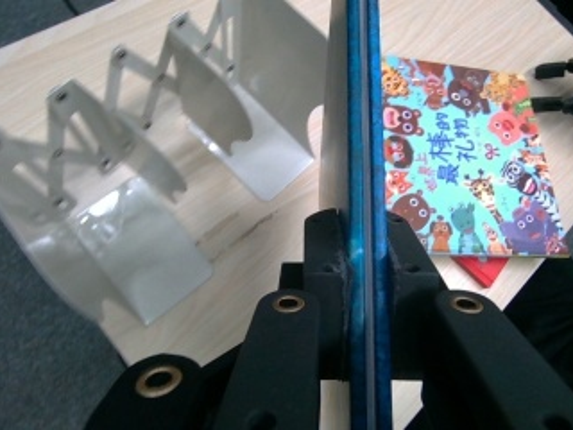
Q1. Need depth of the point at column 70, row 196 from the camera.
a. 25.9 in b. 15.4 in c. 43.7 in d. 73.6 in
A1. b. 15.4 in

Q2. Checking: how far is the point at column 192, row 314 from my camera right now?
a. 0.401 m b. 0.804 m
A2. a. 0.401 m

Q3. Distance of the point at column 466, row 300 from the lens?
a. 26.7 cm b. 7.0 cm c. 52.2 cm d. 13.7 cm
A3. b. 7.0 cm

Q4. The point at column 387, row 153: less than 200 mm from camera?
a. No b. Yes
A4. a. No

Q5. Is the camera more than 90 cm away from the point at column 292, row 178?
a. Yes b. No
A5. b. No

